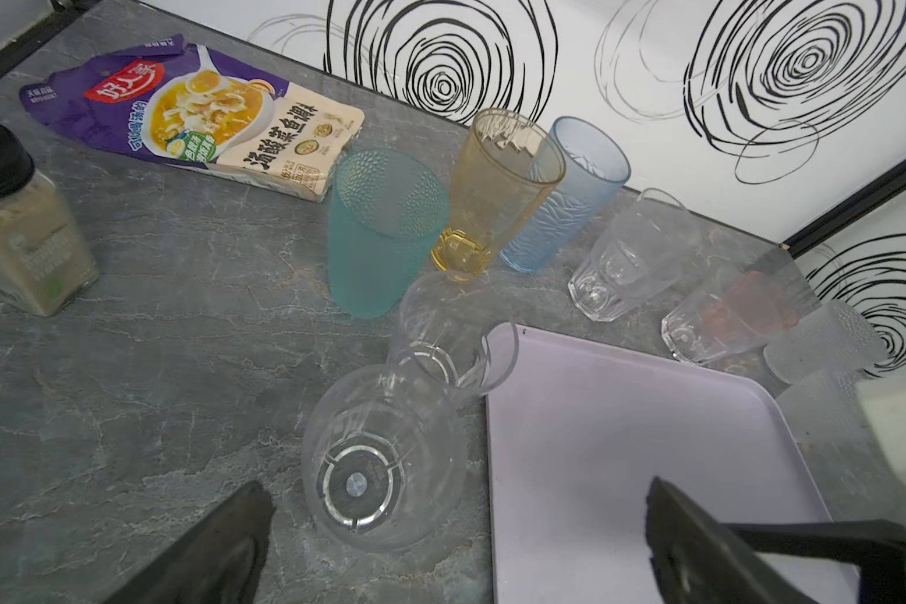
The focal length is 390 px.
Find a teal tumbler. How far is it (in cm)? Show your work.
Location: (375, 270)
Edge pixels: (372, 317), (398, 151)
Apparent size = √((398 − 372)² + (317 − 151)²) = 168 px
Real size ≈ 12.6 cm
Distance = focal length × real size ÷ apparent size = 390 × 12.6 ÷ 168 = 29.2 cm
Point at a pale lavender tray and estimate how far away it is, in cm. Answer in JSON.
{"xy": [600, 418], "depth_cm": 36.7}
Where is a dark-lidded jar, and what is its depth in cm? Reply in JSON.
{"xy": [14, 258], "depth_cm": 20.7}
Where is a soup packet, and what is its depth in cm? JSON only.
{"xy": [166, 102], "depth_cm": 35.2}
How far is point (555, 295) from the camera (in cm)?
44.1
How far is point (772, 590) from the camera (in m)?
0.062
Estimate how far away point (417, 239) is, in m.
0.249
